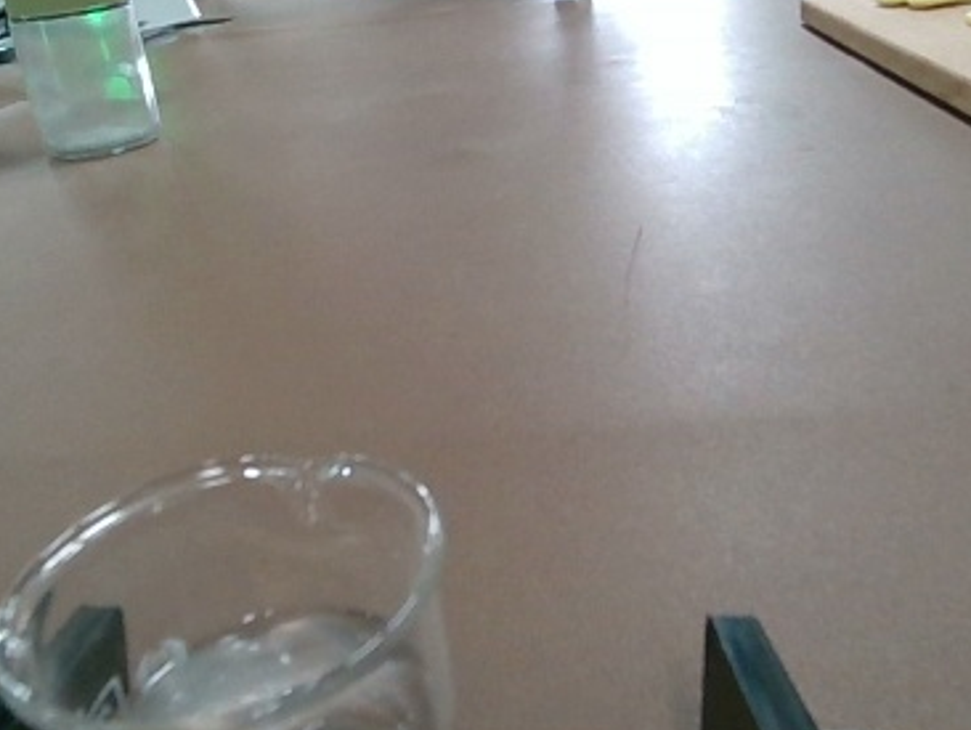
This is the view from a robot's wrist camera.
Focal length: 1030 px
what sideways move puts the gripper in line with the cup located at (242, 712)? 0.7 in left.
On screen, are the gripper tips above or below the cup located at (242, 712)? Above.
